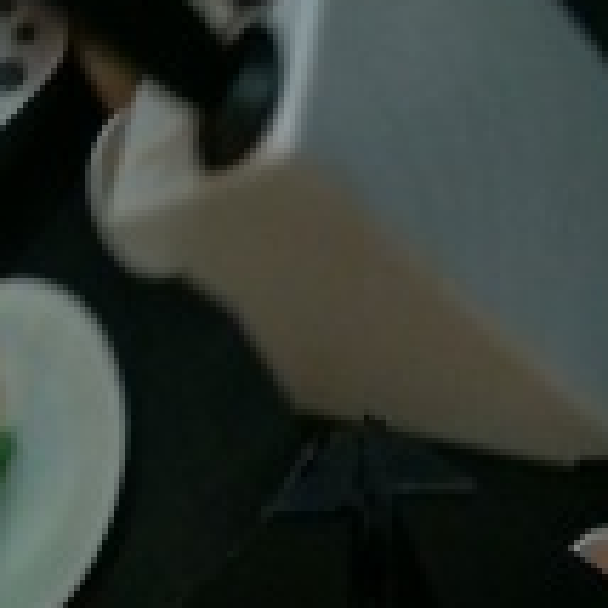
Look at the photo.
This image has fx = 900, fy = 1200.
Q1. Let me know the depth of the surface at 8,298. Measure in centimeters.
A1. Around 30 centimeters.

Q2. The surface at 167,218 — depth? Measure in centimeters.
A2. Around 18 centimeters.

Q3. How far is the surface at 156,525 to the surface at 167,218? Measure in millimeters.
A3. Around 110 millimeters.

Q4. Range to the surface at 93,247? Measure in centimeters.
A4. Around 31 centimeters.

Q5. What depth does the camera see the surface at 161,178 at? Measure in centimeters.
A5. Around 18 centimeters.

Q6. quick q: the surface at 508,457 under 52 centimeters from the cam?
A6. Yes.

